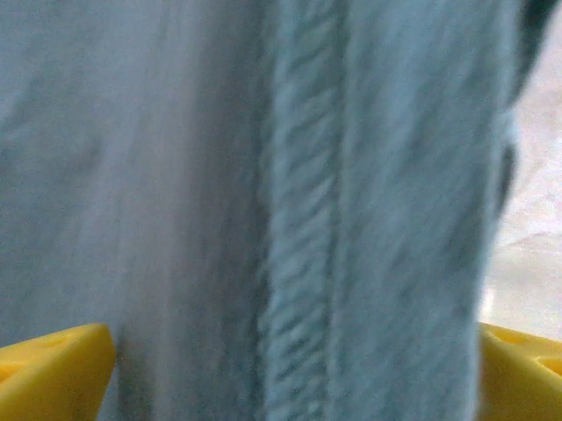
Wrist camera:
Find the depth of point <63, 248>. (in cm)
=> Approx. 12.5cm
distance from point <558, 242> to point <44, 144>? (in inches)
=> Approx. 8.0in
